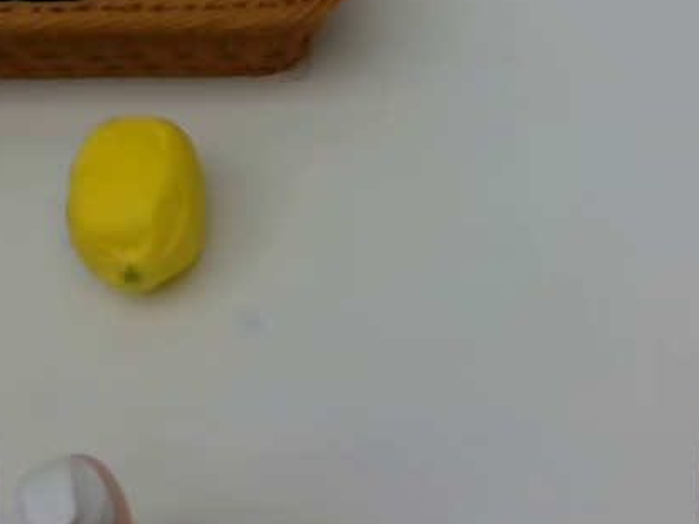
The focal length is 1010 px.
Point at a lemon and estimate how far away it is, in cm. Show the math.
Pixel: (135, 204)
Edges: (136, 117), (136, 290)
Span in pixels = 290 − 117 = 173 px
Actual span ≈ 7.9 cm
Depth = focal length × actual span / span in pixels = 1010 × 7.9 / 173 = 46.1 cm
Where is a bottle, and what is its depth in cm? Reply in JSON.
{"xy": [71, 516], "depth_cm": 27.4}
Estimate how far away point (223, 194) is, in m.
0.486
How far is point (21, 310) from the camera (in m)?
0.451
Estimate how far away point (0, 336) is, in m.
0.443
